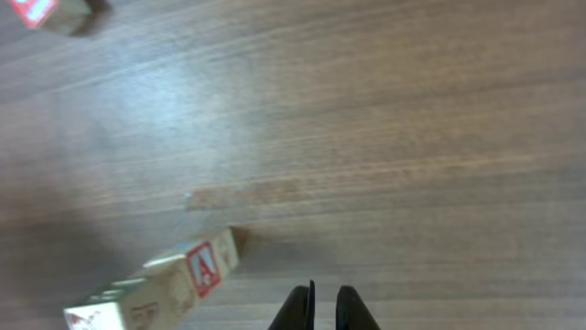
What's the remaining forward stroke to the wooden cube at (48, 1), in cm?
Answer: 21.2 cm
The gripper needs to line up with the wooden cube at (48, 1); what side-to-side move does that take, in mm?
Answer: 188 mm to the left
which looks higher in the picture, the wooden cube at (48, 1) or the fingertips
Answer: the wooden cube at (48, 1)
